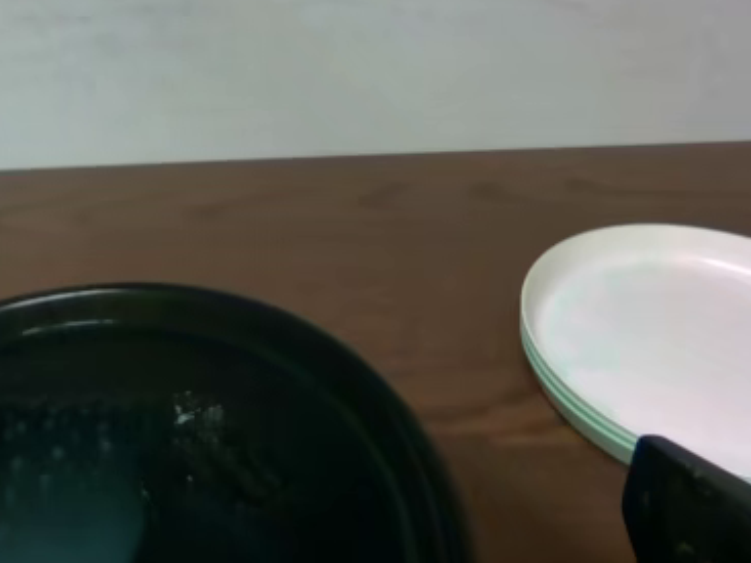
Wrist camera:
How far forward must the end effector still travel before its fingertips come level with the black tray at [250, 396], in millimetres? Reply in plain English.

Along the tool axis, the black tray at [250, 396] sits beyond the tool tip by 212 mm.

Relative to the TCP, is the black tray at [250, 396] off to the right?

no

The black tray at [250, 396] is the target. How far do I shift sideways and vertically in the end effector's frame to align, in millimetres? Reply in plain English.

The in-plane displacement from the gripper axis to the black tray at [250, 396] amounts to 20 mm left and 141 mm down.

